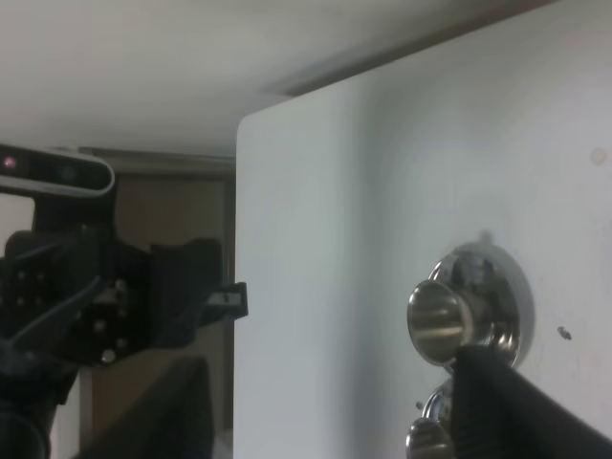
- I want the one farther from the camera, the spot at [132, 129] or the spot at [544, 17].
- I think the spot at [132, 129].
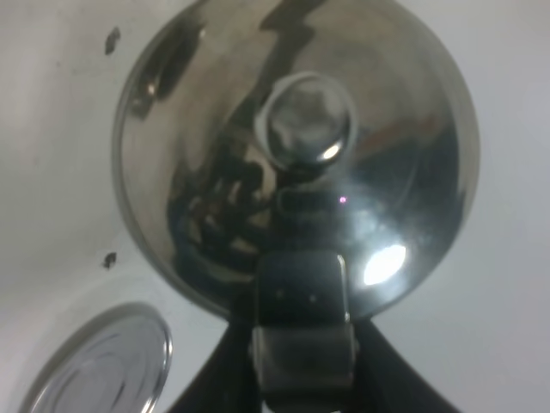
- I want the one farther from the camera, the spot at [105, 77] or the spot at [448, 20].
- I think the spot at [448, 20].
